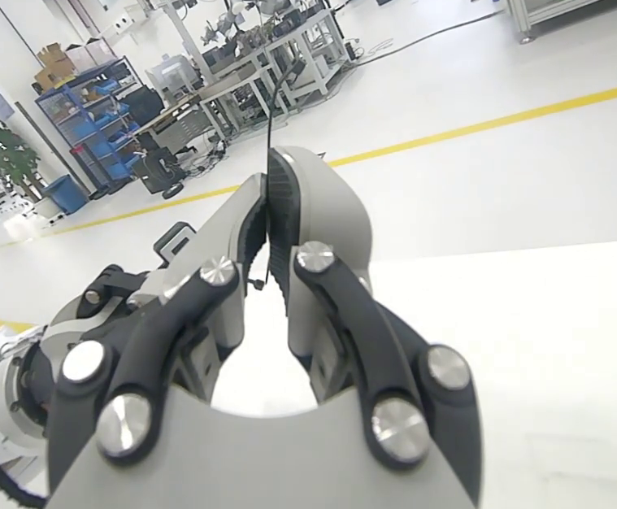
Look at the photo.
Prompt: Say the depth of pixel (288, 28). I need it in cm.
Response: It's about 348.6 cm away.

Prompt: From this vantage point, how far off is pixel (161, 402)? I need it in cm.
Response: Close to 6.6 cm.

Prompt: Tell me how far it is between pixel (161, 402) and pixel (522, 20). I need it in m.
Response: Straight line: 3.334 m.

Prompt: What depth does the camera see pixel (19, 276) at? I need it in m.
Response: That's 3.598 m.

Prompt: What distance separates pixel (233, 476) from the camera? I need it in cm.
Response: I'd say 6.0 cm.

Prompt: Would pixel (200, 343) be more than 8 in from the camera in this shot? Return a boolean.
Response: false

